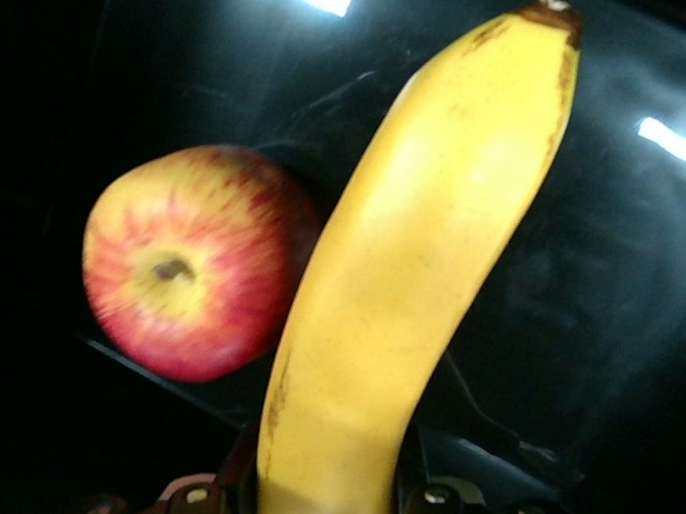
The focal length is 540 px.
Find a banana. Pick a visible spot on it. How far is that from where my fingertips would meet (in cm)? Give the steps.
Where the fingertips would meet: pixel (330, 475), depth ≈ 16.4 cm
Banana: pixel (450, 173), depth ≈ 10.3 cm
Forward = object depth − fingertip depth = 10.3 − 16.4 = -6.1 cm
Right of the fingertips ≈ 2.7 cm
Down from the fingertips ≈ -8.1 cm
Straight-line distance = √(forward² + right² + down²) = √((-6.1)² + 2.7² + (-8.1)²) = 10.5 cm
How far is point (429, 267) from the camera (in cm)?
10.9
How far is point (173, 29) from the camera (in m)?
0.200
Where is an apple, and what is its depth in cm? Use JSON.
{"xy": [201, 238], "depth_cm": 14.5}
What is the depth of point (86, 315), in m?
0.243
